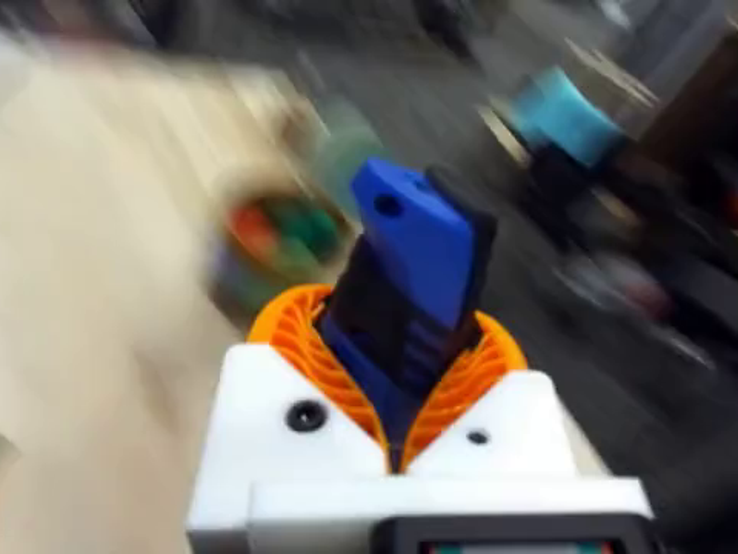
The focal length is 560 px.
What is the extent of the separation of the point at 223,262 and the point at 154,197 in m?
0.186

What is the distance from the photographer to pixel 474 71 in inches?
198.96

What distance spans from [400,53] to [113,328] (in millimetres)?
4471

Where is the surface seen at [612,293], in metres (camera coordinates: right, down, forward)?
(1.204, 0.079, 2.743)

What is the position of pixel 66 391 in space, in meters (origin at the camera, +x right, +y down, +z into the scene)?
(-0.231, 0.088, 0.439)

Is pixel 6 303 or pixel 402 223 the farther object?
pixel 6 303

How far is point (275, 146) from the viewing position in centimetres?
85.1

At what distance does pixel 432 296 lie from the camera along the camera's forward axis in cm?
16.8

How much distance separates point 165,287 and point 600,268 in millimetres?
2674

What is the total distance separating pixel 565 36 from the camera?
6326 mm

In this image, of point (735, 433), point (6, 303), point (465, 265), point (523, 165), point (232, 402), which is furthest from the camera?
point (735, 433)

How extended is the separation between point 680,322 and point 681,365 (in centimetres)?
23.8

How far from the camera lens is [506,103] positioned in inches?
185.64

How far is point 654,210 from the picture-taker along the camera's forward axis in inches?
110.67

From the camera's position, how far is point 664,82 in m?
2.999

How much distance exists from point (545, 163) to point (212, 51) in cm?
197.3

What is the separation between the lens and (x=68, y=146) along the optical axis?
2.166 ft

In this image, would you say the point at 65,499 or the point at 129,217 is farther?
the point at 129,217

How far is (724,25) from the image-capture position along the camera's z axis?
2.634m

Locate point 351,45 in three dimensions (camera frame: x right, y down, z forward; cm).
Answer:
(-13.0, -172.9, 417.3)

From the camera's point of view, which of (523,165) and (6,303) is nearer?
(6,303)

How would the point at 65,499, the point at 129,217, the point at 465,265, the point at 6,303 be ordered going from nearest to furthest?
the point at 465,265, the point at 65,499, the point at 6,303, the point at 129,217

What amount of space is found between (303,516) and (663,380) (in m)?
2.768
